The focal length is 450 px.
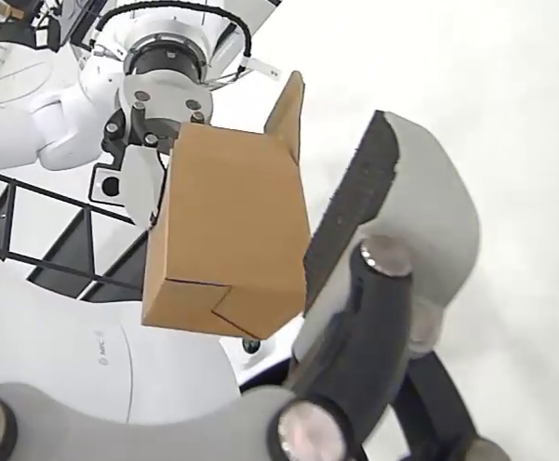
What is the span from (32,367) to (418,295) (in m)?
0.408

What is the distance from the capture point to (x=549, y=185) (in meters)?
0.486

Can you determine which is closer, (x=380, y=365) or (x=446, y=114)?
(x=380, y=365)

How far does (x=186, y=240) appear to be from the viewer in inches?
8.83

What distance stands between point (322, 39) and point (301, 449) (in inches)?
28.89

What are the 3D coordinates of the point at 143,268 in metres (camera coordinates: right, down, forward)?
(-0.599, 0.181, 1.954)

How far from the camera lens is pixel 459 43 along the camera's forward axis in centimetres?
56.8

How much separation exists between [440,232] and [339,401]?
37mm

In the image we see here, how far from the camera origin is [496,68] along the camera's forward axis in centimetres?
53.5

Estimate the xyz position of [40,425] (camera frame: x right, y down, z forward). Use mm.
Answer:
(-32, 27, 60)

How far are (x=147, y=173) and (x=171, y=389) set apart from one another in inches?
13.70

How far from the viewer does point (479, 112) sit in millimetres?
540

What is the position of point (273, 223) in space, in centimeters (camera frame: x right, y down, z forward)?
(-0.5, -0.3, 24.8)

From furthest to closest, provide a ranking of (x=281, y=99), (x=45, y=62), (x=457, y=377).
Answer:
1. (x=45, y=62)
2. (x=457, y=377)
3. (x=281, y=99)

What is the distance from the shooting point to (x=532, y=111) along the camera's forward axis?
506 millimetres

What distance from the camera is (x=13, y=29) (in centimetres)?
247.8

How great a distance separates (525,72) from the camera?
0.515m

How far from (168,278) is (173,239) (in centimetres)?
2.0

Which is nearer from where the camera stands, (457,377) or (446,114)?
(457,377)

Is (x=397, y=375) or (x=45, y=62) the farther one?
(x=45, y=62)

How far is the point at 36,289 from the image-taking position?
0.459m

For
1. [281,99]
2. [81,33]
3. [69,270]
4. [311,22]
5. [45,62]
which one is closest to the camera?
[281,99]

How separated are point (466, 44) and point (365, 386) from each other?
1.917 feet
